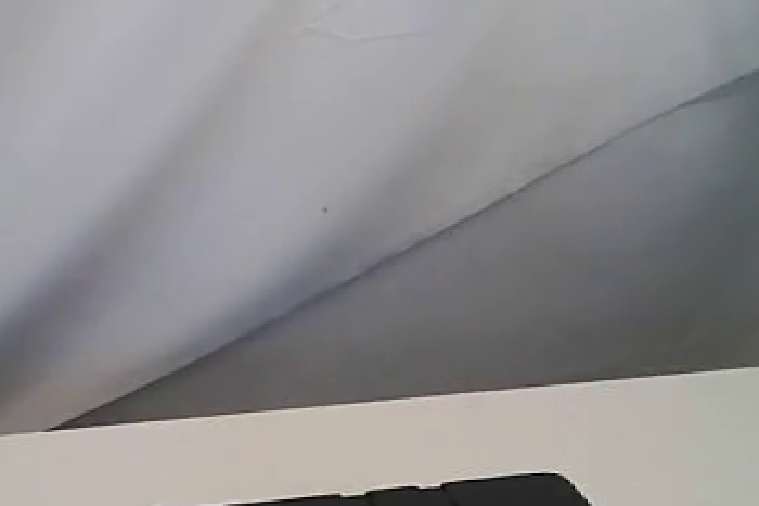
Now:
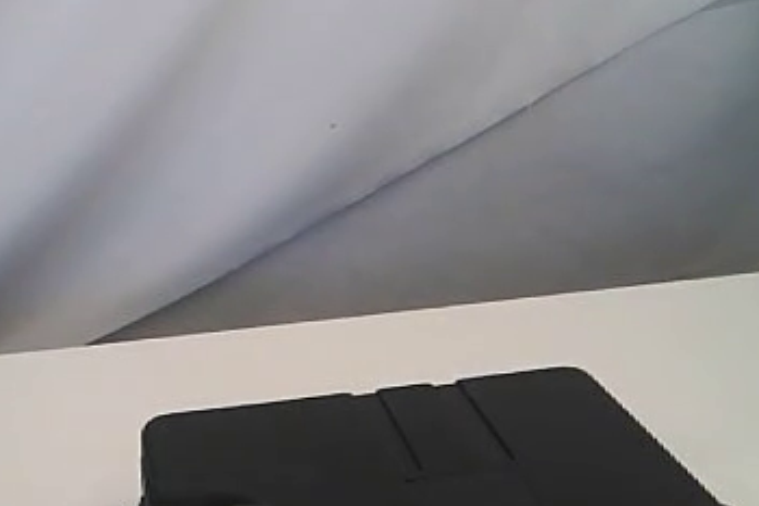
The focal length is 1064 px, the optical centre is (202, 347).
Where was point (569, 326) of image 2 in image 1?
[551, 420]
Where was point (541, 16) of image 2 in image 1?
[526, 109]
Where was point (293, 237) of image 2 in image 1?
[285, 316]
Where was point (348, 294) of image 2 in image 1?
[338, 371]
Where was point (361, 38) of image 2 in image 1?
[353, 127]
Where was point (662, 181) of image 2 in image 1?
[643, 267]
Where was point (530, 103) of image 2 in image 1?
[515, 191]
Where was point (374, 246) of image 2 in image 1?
[363, 325]
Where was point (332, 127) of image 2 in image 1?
[325, 211]
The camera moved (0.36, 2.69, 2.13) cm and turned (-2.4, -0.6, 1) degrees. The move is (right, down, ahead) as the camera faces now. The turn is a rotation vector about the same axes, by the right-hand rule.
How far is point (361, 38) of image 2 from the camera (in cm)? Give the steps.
In image 1: (353, 127)
Lens distortion: small
Without the rotation = (353, 127) rotated by (2.4, 0.6, -1) degrees = (362, 77)
Shift in y = 77 - 38 = 39 px
Pixels from centre = 77 - 347 = -270 px
Depth = (focal length * move down - pixels from centre * move ahead) / shift = (1064 * 2.69 - (-270) * 2.13) / 39 = (2862.16 - (-575.1)) / 39 = 3437.26 / 39 = 88.1 cm
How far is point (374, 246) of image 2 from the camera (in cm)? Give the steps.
In image 1: (363, 325)
Lens distortion: small
Without the rotation = (363, 325) rotated by (2.4, 0.6, -1) degrees = (374, 277)
Shift in y = 277 - 246 = 31 px
Pixels from centre = 277 - 347 = -70 px
Depth = (focal length * move down - pixels from centre * move ahead) / shift = (1064 * 2.69 - (-70) * 2.13) / 31 = (2862.16 - (-149.1)) / 31 = 3011.26 / 31 = 97.1 cm
